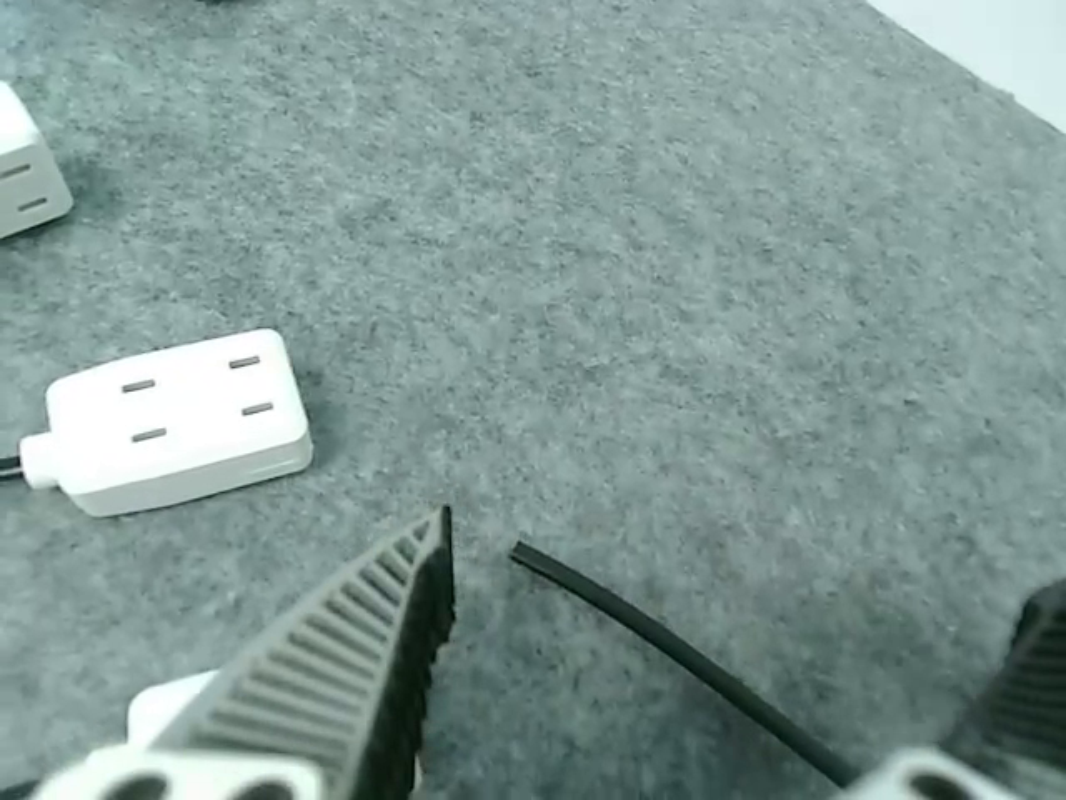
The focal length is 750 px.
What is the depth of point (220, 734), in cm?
7.8
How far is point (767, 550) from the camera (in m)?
0.21
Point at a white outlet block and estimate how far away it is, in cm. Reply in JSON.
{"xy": [175, 422], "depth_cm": 15.9}
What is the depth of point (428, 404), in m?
0.20
